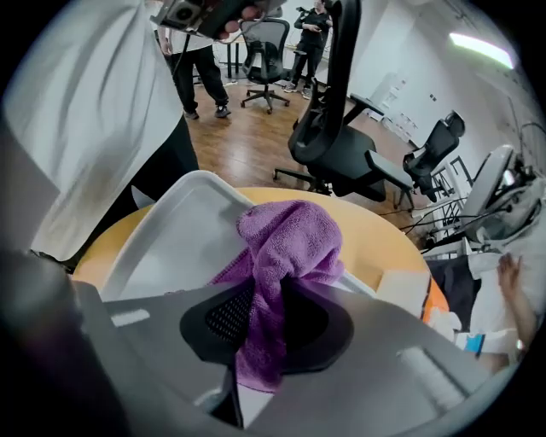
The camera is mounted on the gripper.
<question>how far away is the cloth at 288,244 from the camera in this shot
I need it in cm.</question>
<answer>It's 9.9 cm away.</answer>
<question>Give me the depth of pixel 222,206. I need it in cm.</question>
<answer>13.2 cm or so.</answer>
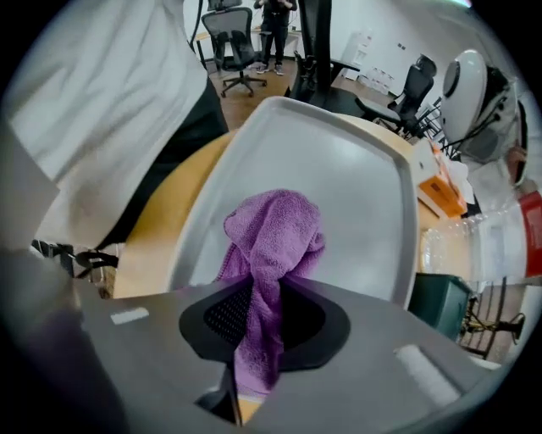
<question>how far away is the cloth at 274,233 from the camera in this shot
I need it in cm.</question>
<answer>It's 10.2 cm away.</answer>
<question>Give me the depth of the tray at 355,177. I need it in cm.</question>
<answer>15.1 cm or so.</answer>
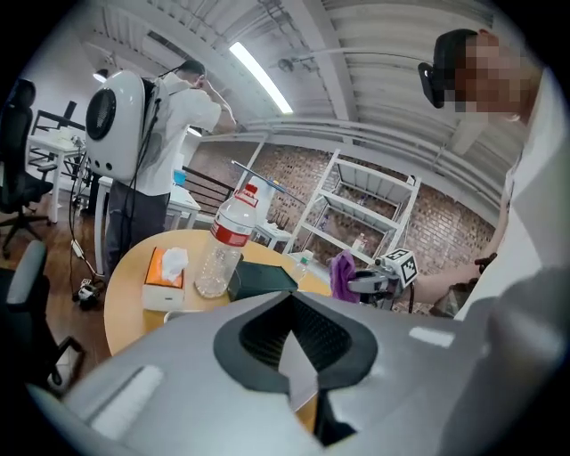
<question>how far away is the cloth at 343,274 from the camera in this shot
I need it in cm.</question>
<answer>It's 26.1 cm away.</answer>
<question>Give me the depth of pixel 226,240. I need it in cm.</question>
<answer>32.0 cm or so.</answer>
